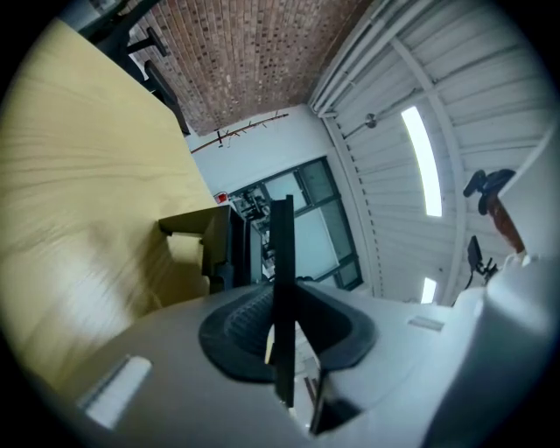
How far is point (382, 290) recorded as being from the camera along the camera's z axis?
9.237ft

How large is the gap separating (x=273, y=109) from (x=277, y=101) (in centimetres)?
23.2

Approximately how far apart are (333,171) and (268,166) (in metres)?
1.411

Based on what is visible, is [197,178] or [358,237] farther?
[358,237]

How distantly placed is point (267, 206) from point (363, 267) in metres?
2.829

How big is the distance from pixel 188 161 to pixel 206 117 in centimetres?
197.8

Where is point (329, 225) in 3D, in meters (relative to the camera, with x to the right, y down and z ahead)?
(1.084, 0.125, 2.844)

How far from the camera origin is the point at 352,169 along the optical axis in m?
2.328

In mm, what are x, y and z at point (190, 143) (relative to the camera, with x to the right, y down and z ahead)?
(-1583, -1327, 1849)

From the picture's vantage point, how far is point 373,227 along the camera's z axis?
250.7 cm

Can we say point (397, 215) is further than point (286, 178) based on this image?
No

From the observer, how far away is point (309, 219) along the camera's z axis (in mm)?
2716

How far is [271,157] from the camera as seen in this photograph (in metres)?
2.216

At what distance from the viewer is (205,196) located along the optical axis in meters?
0.329

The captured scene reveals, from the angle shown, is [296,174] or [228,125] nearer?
[228,125]

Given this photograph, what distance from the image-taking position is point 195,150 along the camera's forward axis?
53.95 inches

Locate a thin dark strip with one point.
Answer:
(283,262)

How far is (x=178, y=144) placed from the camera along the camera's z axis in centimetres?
25.5
